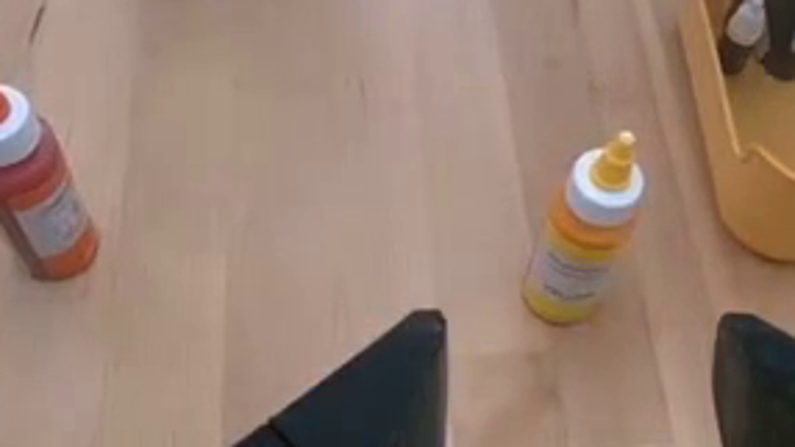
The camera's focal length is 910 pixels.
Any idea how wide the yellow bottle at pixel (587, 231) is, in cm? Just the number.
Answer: 3.1
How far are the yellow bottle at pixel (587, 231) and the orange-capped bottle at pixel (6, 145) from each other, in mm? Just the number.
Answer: 211
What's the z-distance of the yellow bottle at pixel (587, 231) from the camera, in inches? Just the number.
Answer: 13.6
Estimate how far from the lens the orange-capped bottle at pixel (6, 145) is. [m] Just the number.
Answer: 0.315
